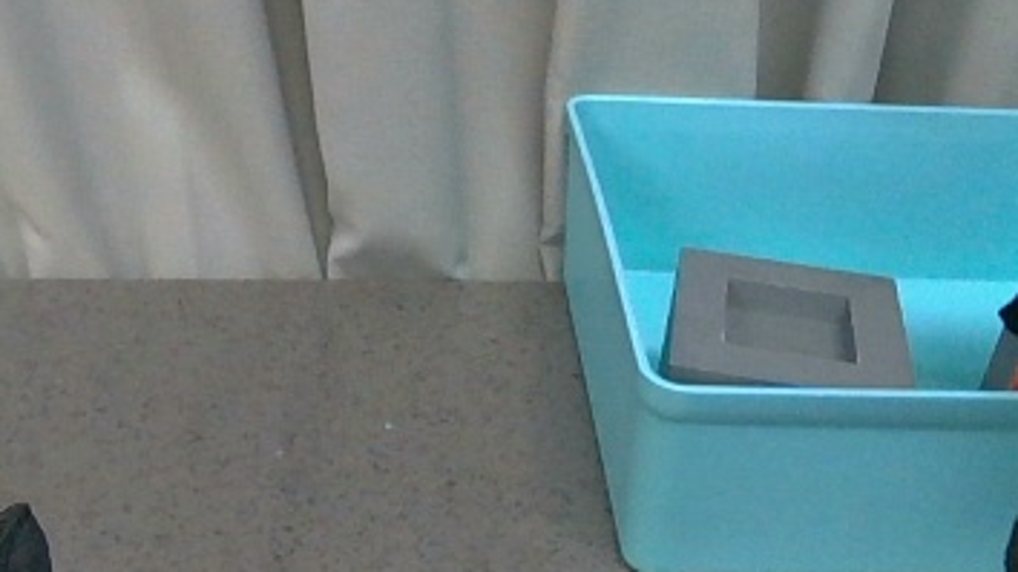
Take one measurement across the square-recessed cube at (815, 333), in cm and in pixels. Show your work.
Physical size ≈ 9.0 cm
Edges: (672, 313), (905, 346)
Size in the image = √((905 − 672)² + (346 − 313)²) = 235 px
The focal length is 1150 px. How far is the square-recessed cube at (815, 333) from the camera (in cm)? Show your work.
Depth = focal length × physical size ÷ size in the image = 1150 × 9.0 ÷ 235 = 44.0 cm
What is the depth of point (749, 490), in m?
0.415
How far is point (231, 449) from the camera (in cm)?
51.1
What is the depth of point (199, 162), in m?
0.591
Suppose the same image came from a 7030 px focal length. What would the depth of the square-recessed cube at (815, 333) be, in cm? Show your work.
Depth = focal length × physical size ÷ size in the image = 7030 × 9.0 ÷ 235 = 269.2 cm
